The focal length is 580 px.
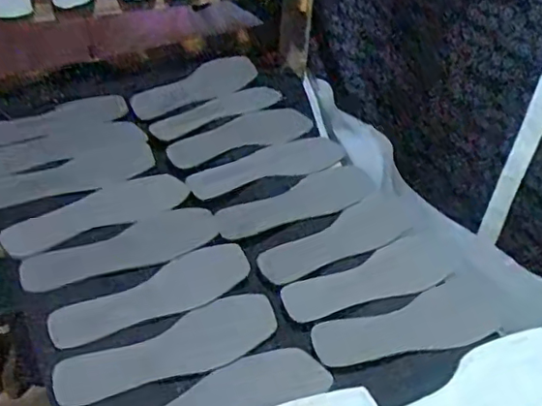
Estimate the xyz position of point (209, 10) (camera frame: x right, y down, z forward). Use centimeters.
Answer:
(-12.0, -37.6, 113.7)

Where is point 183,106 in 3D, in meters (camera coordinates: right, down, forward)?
(-0.155, -0.172, 1.032)

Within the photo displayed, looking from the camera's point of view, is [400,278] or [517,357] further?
[400,278]

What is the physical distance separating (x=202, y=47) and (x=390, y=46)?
44.4cm

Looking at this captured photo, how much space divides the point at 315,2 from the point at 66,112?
19.01 inches

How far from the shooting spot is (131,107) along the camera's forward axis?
3.547ft

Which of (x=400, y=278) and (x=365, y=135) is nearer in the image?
(x=400, y=278)

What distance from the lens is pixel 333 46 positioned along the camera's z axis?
1128 mm

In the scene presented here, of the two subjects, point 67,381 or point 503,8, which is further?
point 503,8

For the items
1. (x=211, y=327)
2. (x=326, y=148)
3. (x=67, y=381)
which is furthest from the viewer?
(x=326, y=148)

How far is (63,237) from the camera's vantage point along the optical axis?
2.472 feet

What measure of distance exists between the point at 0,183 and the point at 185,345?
0.409m

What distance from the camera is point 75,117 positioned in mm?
960

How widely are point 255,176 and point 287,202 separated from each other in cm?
9.0

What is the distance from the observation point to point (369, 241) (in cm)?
76.4

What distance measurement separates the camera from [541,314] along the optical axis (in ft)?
2.300

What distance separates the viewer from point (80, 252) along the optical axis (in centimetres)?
72.7

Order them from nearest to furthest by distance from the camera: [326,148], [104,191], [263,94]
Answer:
[104,191] → [326,148] → [263,94]

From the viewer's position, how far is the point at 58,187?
33.35 inches

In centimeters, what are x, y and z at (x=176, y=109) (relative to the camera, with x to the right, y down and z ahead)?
(-16.6, -16.3, 102.3)

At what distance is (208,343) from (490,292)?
35.2 cm

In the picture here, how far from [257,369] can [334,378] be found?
0.264 feet

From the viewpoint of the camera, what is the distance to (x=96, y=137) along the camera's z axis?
0.954 m
